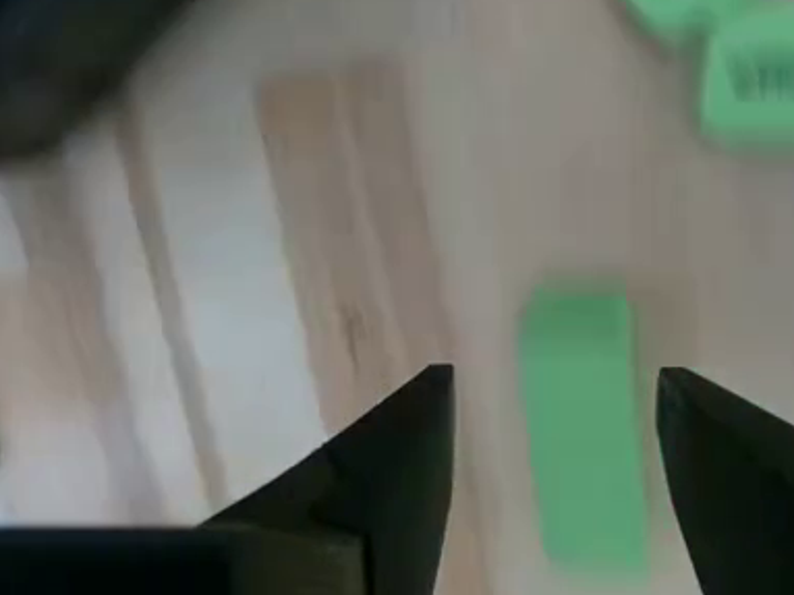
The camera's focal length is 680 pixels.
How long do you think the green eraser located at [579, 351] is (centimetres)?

5.9

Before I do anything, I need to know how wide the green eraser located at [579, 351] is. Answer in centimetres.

2.2

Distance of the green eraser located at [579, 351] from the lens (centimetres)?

13.1

